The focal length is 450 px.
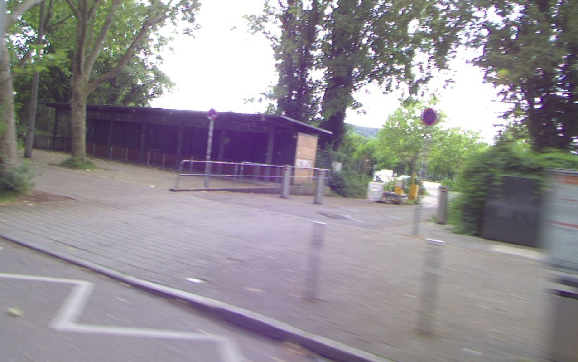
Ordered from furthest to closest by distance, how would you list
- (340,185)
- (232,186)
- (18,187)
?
(340,185) → (232,186) → (18,187)

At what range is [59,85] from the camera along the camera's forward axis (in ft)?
119

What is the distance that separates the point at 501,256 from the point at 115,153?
26037 millimetres

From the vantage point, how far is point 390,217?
52.7 ft

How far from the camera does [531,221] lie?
11.5 metres

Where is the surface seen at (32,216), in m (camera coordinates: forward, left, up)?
(8.25, 4.92, -0.65)

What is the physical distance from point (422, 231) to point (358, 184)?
17663 millimetres

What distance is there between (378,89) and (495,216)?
24.4 metres

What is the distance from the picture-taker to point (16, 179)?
30.9ft

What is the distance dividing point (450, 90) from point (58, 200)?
2349cm

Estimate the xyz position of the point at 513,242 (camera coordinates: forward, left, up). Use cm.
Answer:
(1166, -558, -147)

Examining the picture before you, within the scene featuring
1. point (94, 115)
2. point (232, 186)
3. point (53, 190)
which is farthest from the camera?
point (94, 115)

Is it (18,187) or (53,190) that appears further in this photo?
(53,190)

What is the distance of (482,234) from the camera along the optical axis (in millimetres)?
12461

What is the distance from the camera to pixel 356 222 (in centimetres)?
1217

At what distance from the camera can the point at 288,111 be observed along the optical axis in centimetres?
3128

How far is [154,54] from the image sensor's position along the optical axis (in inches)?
1541

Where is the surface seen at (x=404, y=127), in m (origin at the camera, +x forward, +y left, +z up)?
(49.38, -12.43, 5.57)

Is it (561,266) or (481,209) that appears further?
(481,209)

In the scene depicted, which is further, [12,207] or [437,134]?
[437,134]

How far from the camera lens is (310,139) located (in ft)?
80.1

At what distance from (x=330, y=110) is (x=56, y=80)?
81.8ft

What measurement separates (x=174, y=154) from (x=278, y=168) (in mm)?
9758
